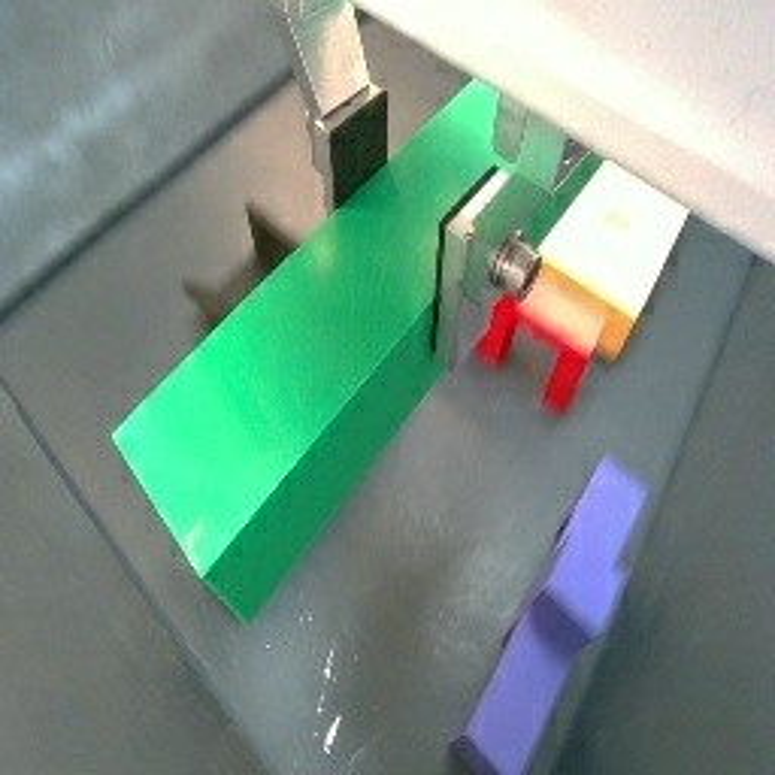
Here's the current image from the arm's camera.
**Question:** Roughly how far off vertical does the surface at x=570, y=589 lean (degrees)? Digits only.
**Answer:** 89

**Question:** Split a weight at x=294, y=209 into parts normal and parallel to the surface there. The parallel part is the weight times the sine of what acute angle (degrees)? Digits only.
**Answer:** 0

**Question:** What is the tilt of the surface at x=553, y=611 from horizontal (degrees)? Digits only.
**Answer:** 83

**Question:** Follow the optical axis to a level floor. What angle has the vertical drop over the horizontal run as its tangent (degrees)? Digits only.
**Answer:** 57

